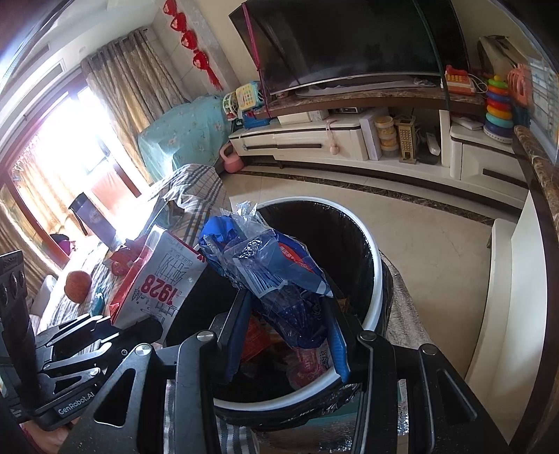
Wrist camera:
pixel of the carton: (161,279)
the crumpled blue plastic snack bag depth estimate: 10.7 cm
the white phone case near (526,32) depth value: No white phone case visible
